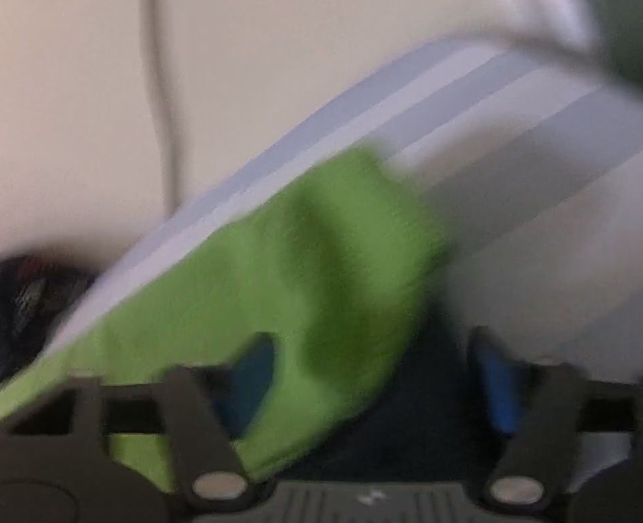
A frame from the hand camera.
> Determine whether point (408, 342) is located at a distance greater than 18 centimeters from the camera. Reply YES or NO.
NO.
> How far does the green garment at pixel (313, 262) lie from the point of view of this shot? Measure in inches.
6.3 inches.
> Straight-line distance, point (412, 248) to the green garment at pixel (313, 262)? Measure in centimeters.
3.2 centimeters.
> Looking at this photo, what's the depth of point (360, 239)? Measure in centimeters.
15.8 centimeters.
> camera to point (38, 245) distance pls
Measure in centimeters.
55.0 centimeters.
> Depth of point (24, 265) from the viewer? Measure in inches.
20.0 inches.
